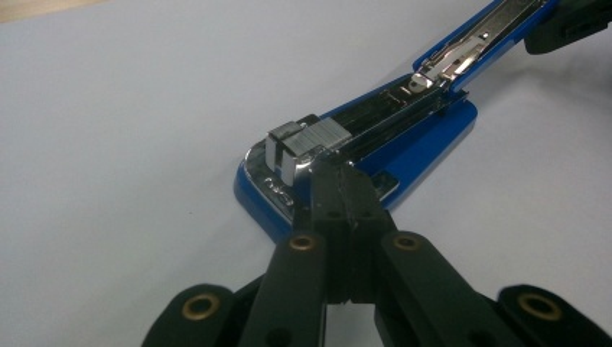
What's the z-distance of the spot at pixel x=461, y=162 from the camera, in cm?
I'd say 16.0 cm.
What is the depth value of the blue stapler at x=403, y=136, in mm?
About 142 mm from the camera.
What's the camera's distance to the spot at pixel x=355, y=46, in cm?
I'd say 22.3 cm.
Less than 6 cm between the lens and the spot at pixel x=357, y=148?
No
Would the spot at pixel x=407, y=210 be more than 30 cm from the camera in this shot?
No
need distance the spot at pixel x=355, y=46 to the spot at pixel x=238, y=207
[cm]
It's about 15.3 cm.
